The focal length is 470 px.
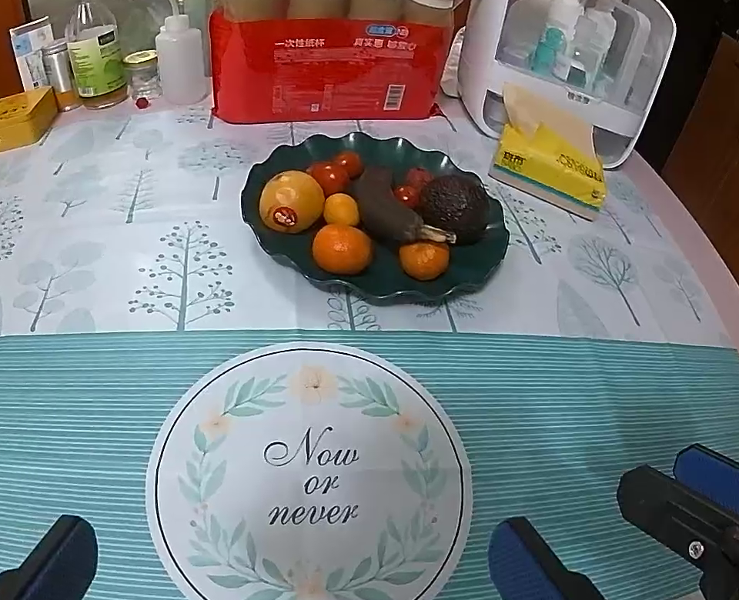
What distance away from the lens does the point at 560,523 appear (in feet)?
0.90

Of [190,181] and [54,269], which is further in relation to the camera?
[190,181]

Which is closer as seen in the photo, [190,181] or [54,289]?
[54,289]

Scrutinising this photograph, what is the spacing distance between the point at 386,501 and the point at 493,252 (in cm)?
23.6

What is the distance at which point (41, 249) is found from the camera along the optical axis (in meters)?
0.36

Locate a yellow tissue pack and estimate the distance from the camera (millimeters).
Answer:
[553,163], 491 millimeters

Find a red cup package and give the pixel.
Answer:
[329,59]

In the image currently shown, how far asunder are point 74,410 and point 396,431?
0.719 ft

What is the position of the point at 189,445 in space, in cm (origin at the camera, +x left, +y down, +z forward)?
(11.1, 8.9, 26.8)

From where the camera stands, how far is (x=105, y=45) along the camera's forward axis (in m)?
0.50

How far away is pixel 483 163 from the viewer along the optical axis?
1.824 feet

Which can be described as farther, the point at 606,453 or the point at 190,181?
the point at 190,181

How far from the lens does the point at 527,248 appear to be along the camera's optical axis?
1.493 ft

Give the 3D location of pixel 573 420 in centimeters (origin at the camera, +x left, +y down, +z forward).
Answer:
(-15.9, 8.4, 33.0)

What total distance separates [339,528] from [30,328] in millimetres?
282

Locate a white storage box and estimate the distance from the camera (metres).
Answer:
(572, 44), 0.538 metres

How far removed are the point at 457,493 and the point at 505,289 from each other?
195 mm

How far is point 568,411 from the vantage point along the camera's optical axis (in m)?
0.33

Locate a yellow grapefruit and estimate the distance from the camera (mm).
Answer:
(291,199), 375 mm

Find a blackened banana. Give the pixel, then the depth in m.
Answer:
[387, 205], 0.373 m

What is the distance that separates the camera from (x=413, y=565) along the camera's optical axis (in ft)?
0.79

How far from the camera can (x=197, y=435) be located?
274mm

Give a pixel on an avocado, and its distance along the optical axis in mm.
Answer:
[454, 209], 390 mm
